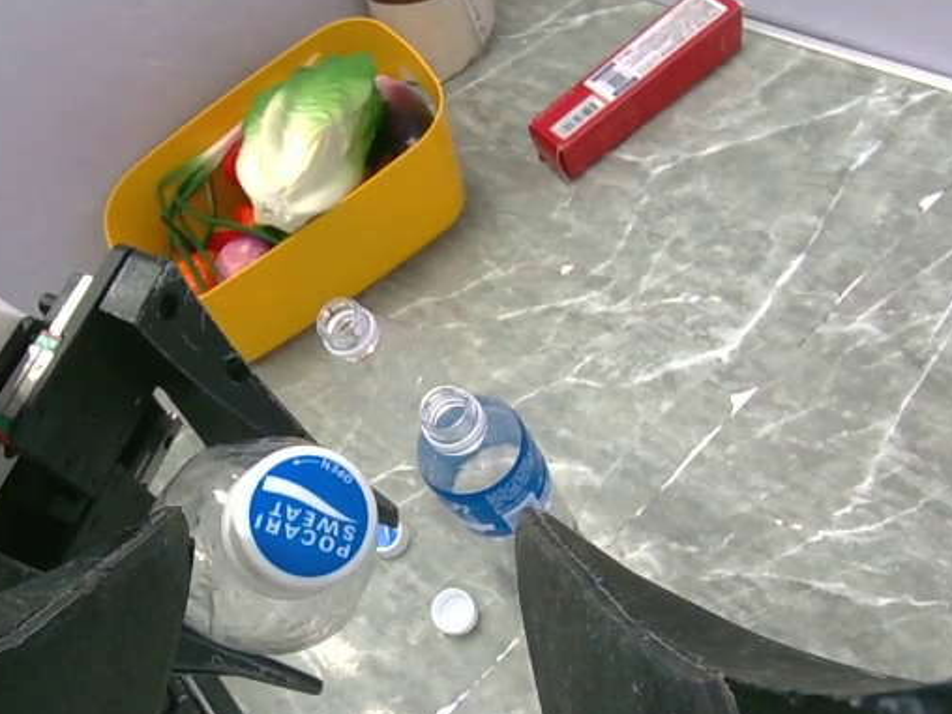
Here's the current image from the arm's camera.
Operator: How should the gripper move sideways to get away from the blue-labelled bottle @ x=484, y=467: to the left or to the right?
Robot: left
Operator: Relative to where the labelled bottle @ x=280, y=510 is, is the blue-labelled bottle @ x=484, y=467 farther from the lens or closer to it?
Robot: farther
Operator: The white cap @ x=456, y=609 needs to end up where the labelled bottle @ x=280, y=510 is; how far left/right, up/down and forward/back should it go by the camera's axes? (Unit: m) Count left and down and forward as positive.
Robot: [+0.076, -0.109, -0.377]
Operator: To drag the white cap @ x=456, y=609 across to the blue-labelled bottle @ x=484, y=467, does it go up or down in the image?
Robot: up
